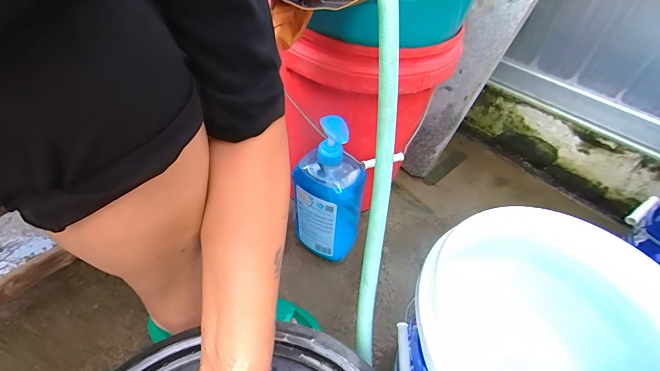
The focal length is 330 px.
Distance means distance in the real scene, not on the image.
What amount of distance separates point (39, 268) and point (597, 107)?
1103 millimetres

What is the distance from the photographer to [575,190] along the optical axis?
2.587ft

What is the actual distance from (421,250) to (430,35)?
39.0 cm

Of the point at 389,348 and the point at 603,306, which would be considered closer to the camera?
the point at 603,306

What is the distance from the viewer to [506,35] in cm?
61.3

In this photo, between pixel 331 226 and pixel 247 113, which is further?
pixel 331 226

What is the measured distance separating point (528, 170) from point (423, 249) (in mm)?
429

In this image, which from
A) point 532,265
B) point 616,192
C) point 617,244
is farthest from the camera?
point 616,192

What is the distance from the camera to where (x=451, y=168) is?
864 millimetres

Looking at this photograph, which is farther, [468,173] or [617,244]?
[468,173]

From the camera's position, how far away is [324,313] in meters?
0.557

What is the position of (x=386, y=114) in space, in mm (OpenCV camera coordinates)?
(59, -74, 340)

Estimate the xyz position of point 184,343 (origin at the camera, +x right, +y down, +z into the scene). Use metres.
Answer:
(-0.156, 0.170, 0.350)

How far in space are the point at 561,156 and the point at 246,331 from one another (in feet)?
2.741

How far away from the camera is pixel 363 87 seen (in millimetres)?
437

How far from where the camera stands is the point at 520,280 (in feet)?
1.529

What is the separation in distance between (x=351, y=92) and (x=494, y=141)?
61.0 centimetres

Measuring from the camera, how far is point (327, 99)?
473 millimetres

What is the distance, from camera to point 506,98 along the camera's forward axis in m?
0.823

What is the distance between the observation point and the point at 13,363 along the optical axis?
47.7 centimetres

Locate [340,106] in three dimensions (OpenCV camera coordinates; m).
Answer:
(0.015, -0.116, 0.477)

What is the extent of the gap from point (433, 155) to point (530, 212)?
0.369 meters

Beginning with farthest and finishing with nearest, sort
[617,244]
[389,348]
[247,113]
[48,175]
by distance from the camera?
1. [389,348]
2. [617,244]
3. [247,113]
4. [48,175]
